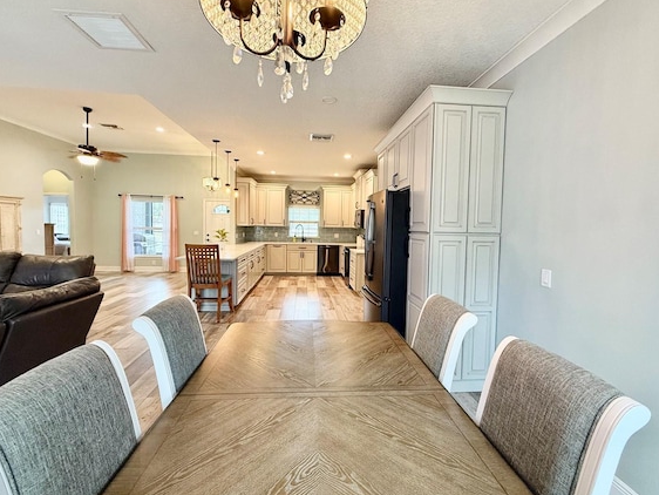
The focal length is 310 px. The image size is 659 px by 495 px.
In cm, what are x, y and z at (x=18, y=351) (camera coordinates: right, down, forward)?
(-216, 72, 223)

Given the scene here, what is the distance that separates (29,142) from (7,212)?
1652mm

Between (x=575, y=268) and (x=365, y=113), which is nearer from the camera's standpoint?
(x=575, y=268)

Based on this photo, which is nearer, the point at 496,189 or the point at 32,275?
the point at 496,189

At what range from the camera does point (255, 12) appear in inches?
53.5

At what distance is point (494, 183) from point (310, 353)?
2.09 metres

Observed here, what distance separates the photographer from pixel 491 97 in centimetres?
246

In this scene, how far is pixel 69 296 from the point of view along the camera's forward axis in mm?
2679

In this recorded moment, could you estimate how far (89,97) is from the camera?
4.39 metres

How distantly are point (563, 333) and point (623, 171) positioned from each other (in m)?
0.99

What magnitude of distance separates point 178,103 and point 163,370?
125 inches

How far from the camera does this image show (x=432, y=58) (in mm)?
2360

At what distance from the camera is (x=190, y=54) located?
2.37m

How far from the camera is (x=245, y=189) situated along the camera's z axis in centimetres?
802

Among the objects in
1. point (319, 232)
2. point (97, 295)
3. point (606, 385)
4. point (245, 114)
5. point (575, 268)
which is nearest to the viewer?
point (606, 385)

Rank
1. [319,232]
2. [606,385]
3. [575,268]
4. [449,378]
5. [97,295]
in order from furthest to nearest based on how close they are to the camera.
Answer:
[319,232]
[97,295]
[575,268]
[449,378]
[606,385]

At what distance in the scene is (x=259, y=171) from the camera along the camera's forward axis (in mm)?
8004

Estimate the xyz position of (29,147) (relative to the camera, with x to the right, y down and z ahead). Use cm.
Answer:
(-583, -196, 611)

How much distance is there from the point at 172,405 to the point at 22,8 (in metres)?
2.61

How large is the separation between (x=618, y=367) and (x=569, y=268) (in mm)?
569

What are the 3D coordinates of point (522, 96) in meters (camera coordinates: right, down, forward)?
(1.45, -1.13, 2.31)

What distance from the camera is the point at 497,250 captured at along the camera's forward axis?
2601mm

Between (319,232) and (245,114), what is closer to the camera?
(245,114)
